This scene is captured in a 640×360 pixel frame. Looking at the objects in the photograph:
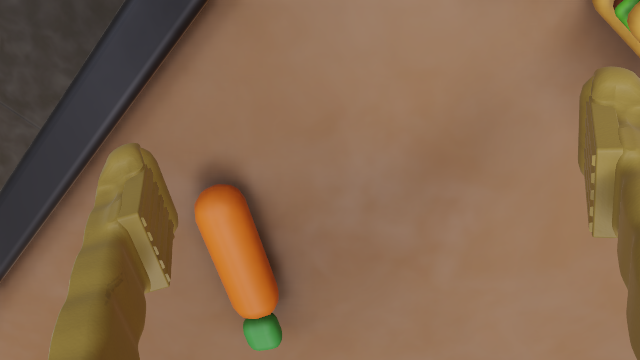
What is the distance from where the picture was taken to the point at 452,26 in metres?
0.22

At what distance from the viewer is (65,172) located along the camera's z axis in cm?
25.1

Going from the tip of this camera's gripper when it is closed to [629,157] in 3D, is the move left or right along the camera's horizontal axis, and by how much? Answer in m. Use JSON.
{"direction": "right", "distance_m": 0.055}

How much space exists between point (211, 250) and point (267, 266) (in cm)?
3.0

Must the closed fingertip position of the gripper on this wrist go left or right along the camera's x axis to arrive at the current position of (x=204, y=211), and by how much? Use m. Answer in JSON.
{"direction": "left", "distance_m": 0.063}

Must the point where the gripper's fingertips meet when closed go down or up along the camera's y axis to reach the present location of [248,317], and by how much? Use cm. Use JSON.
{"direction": "down", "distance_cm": 7.6}

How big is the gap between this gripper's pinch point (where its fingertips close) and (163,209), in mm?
64

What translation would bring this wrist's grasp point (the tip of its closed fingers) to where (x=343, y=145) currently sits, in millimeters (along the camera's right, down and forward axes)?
(-2, -7, 77)

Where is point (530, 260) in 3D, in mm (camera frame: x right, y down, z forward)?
(104, 40, 281)

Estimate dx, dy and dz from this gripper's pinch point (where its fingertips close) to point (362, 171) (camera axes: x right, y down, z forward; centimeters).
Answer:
(0.7, 0.4, 8.3)

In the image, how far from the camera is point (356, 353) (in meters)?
0.32

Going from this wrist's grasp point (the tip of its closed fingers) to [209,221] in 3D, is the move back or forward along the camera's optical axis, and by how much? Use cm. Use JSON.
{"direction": "forward", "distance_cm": 7.4}

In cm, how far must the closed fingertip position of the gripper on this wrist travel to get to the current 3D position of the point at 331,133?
7.5

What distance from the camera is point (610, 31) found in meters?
0.22

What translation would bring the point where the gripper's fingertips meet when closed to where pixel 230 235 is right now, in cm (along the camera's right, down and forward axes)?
(-5.3, 3.3, 7.8)

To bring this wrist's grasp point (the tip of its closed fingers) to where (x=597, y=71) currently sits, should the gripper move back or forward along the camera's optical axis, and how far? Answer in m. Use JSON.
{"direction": "back", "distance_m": 0.024}

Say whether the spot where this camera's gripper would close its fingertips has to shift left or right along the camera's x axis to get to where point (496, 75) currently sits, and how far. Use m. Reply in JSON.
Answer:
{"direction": "right", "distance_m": 0.059}

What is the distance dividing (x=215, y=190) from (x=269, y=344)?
0.281ft

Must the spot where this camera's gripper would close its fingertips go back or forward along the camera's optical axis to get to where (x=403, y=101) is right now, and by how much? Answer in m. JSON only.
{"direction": "forward", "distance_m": 0.064}

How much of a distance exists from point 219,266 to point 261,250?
2.1 cm
